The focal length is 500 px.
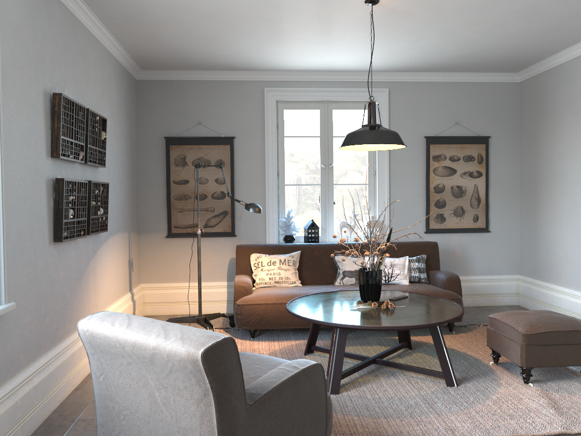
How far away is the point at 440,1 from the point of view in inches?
147

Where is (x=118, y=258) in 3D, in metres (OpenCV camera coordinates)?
(-1.64, 0.42, 4.82)

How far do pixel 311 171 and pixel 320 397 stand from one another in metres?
3.82

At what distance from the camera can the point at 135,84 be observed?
5623 millimetres

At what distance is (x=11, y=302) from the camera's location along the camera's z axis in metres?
2.56

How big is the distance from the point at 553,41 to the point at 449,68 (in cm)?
116

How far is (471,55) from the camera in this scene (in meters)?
5.14

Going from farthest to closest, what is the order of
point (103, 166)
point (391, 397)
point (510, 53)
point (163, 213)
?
1. point (163, 213)
2. point (510, 53)
3. point (103, 166)
4. point (391, 397)

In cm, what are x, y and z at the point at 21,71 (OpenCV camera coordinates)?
(-151, -80, 283)

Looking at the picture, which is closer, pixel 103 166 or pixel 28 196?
pixel 28 196

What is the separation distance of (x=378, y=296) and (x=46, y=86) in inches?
105

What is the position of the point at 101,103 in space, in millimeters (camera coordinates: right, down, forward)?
(-1624, -958, 4317)

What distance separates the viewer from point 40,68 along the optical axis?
3.08 meters

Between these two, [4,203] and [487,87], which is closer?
[4,203]

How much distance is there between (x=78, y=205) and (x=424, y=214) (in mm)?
3899

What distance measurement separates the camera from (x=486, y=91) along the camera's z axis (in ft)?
19.5

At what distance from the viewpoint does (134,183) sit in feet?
18.0

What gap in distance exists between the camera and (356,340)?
4539 millimetres

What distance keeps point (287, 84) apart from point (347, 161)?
1.12m

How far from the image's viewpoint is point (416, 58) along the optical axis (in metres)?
5.24

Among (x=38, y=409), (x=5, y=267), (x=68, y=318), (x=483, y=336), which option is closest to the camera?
(x=5, y=267)

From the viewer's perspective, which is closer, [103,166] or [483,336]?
[103,166]

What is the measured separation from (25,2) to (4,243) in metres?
1.41
